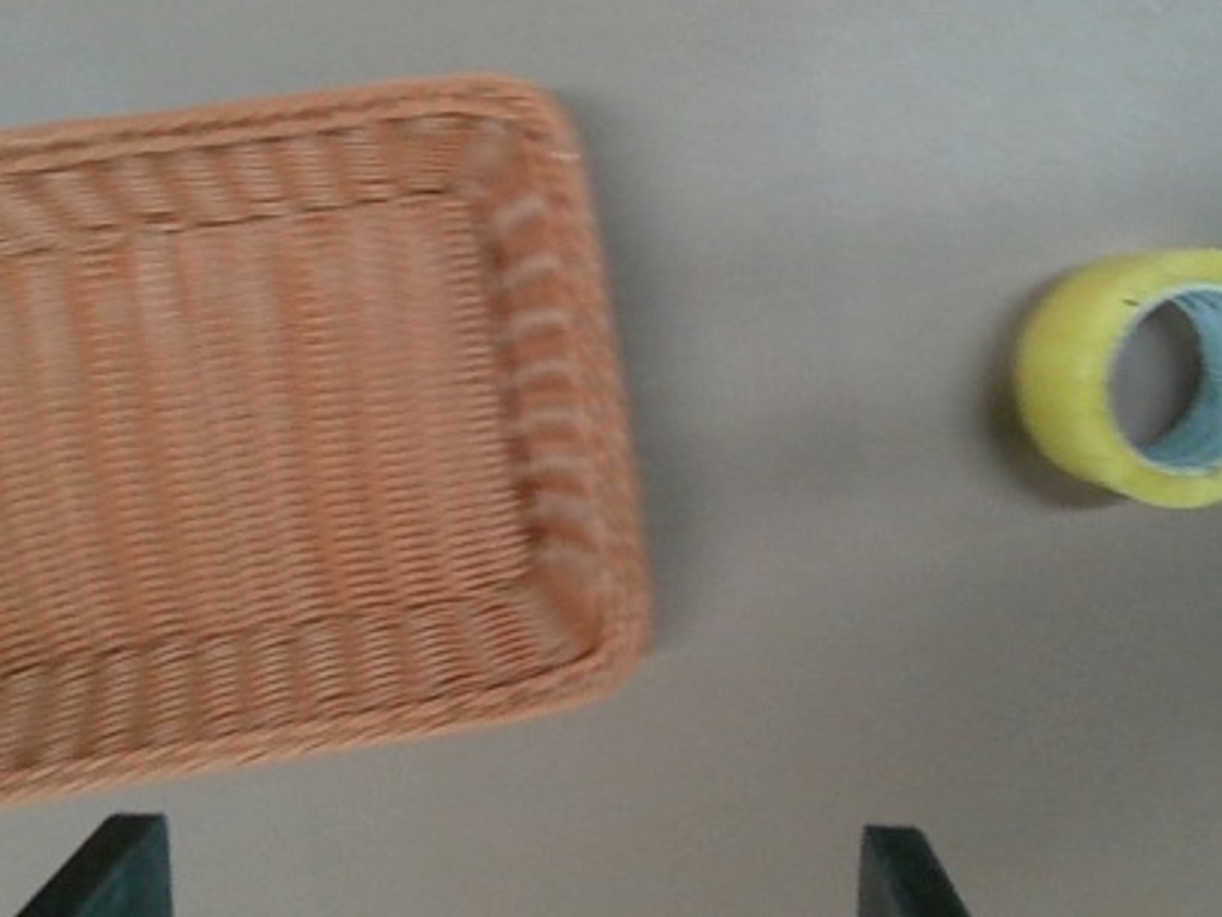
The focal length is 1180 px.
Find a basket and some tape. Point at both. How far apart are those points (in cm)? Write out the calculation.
Basket: pixel (582, 434), depth ~ 45.2 cm
Tape: pixel (1159, 376), depth ~ 54.2 cm
Gap across the image ~ 26.9 cm
Depth gap = 54.2 - 45.2 = 9.0 cm
Total distance = sqrt(gap across the image**2 + depth gap**2) = sqrt(26.9**2 + 9.0**2) = 28.4 cm
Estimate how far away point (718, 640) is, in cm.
53.4
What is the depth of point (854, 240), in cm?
51.5
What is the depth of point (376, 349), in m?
0.493
